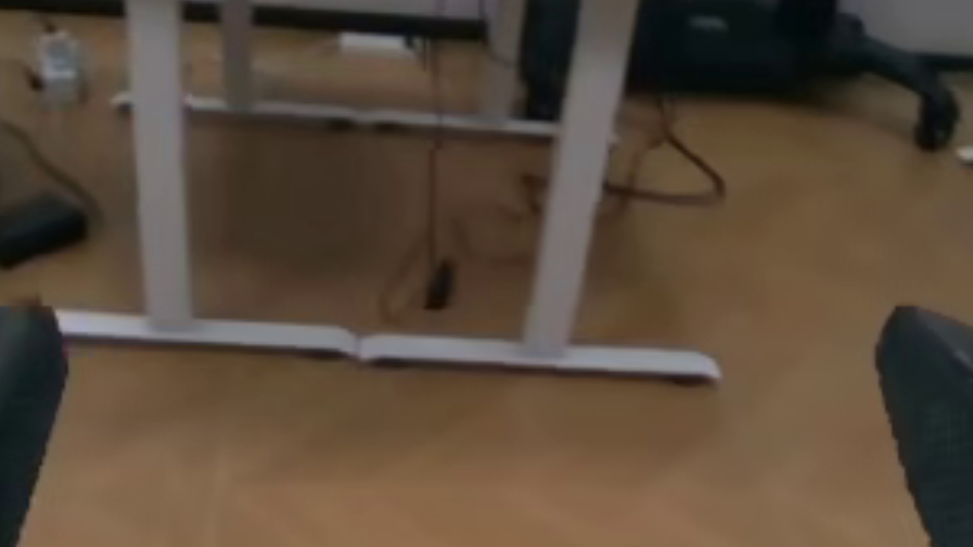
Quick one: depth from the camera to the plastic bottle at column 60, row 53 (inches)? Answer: 97.5
